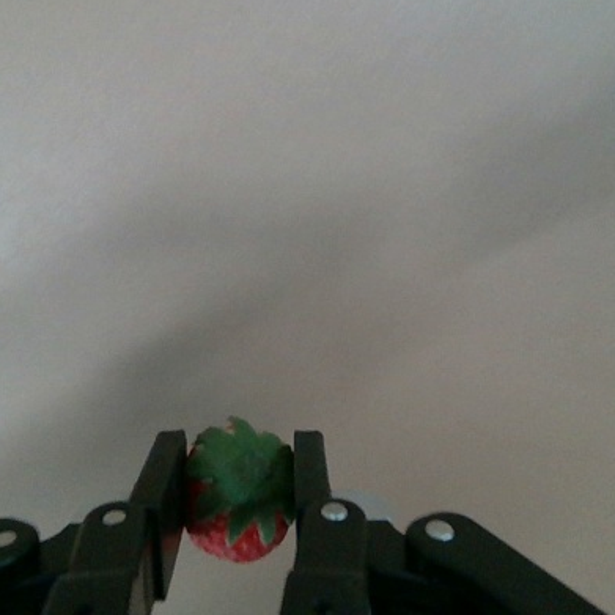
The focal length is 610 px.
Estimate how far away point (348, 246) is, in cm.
29.7
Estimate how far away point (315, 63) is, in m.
0.275
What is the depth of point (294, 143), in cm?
28.5
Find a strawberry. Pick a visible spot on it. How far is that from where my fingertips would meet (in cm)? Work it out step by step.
Where the fingertips would meet: at (239, 461), depth ≈ 16.4 cm
Strawberry: at (238, 472), depth ≈ 14.9 cm
Forward = object depth − fingertip depth = 14.9 − 16.4 = -1.5 cm
Right of the fingertips ≈ 0.1 cm
Down from the fingertips ≈ -0.3 cm
Straight-line distance = √(forward² + right² + down²) = √((-1.5)² + 0.1² + (-0.3)²) = 1.5 cm
